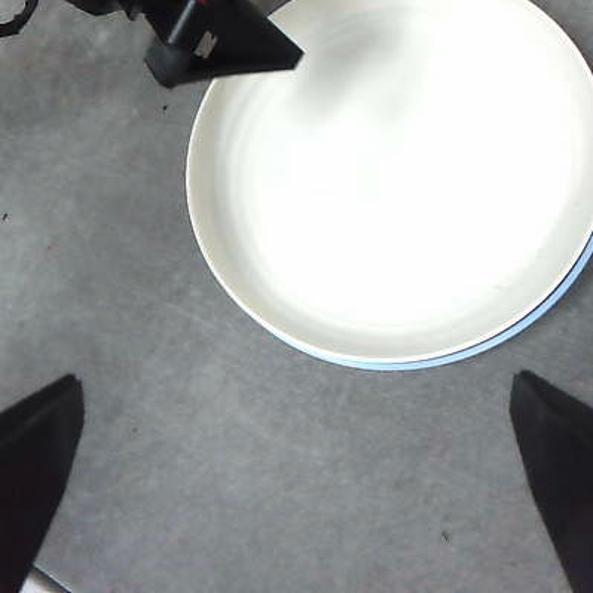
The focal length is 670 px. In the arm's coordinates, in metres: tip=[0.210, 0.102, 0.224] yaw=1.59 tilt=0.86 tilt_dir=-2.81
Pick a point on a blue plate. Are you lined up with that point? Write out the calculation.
Blue plate: pixel (583, 256)
Spot straight below the gripper: (450, 483)
Gap right in the image ~ 0.069 m
Gap up in the image ~ 0.090 m
Image right, in the arm's axes = (cos(yaw), sin(yaw)) = (cos(1.59), sin(1.59)) = (-0.019, 1.000)
Image up, in the arm's axes = (-sin(yaw), cos(yaw)) = (-1.000, -0.019)
Move = gap right * image right + gap up * image up = 0.069 * (-0.019, 1.000) + 0.090 * (-1.000, -0.019) = (-0.091, 0.067) m
Target = tip + move = (0.210, 0.102) + (-0.091, 0.067) = (0.119, 0.169) m
Length of the move = sqrt((-0.091)**2 + 0.067**2) = 0.113 m
Lined up (within 0.02 m)? 0.113 >= 0.02, so no
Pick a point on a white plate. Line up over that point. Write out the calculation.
White plate: pixel (397, 162)
Spot straight below the gripper: (450, 483)
Gap right in the image ~ -0.011 m
Gap up in the image ~ 0.158 m
Image right, in the arm's axes = (cos(yaw), sin(yaw)) = (cos(1.59), sin(1.59)) = (-0.019, 1.000)
Image up, in the arm's axes = (-sin(yaw), cos(yaw)) = (-1.000, -0.019)
Move = gap right * image right + gap up * image up = -0.011 * (-0.019, 1.000) + 0.158 * (-1.000, -0.019) = (-0.158, -0.014) m
Target = tip + move = (0.210, 0.102) + (-0.158, -0.014) = (0.052, 0.088) m
Length of the move = sqrt((-0.158)**2 + (-0.014)**2) = 0.159 m
Lined up before moving (within 0.02 m)? 0.159 >= 0.02, so no
